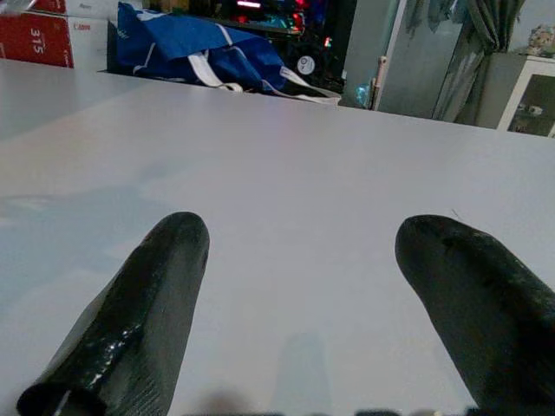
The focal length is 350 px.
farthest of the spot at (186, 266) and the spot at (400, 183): spot at (400, 183)
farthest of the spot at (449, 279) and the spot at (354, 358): spot at (354, 358)
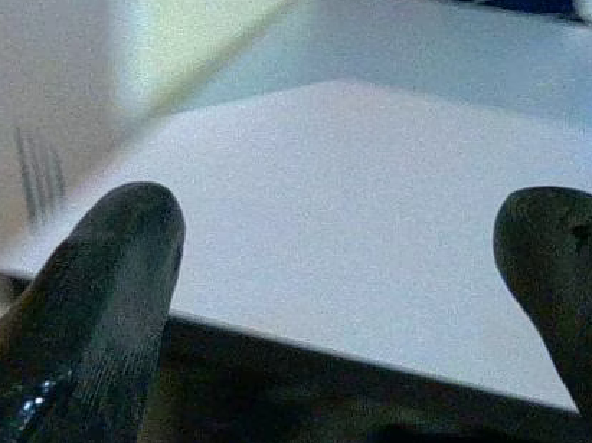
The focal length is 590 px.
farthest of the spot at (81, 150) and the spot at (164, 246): spot at (81, 150)
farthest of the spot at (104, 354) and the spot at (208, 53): spot at (208, 53)
